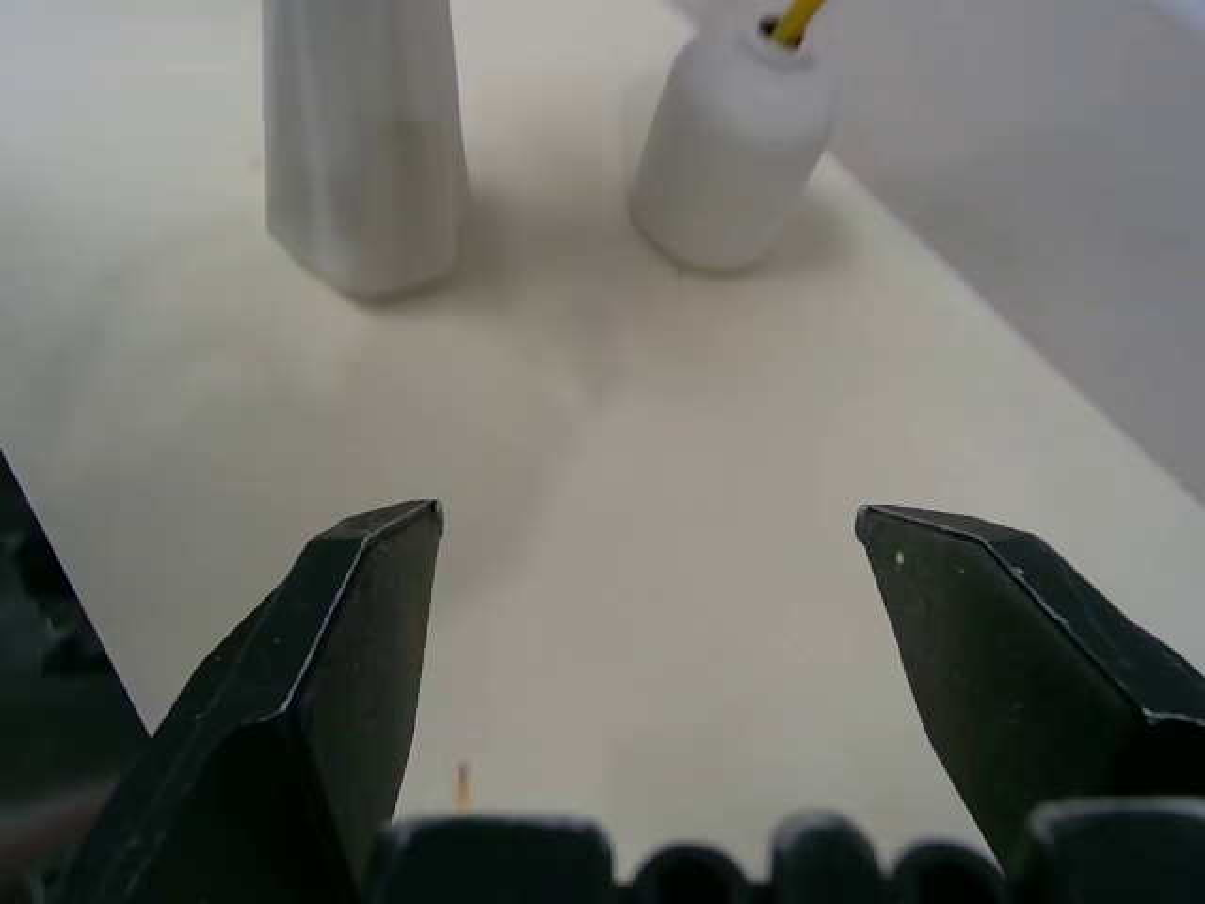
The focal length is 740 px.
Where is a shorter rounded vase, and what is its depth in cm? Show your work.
Location: (733, 142)
Edge pixels: (677, 260), (778, 43)
Size in the image = √((778 - 677)² + (260 - 43)²) = 239 px
Physical size ≈ 9.8 cm
Depth = focal length × physical size / size in the image = 740 × 9.8 / 239 = 30.3 cm
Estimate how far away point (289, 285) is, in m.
0.314
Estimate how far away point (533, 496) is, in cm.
29.3
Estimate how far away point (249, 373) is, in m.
0.291
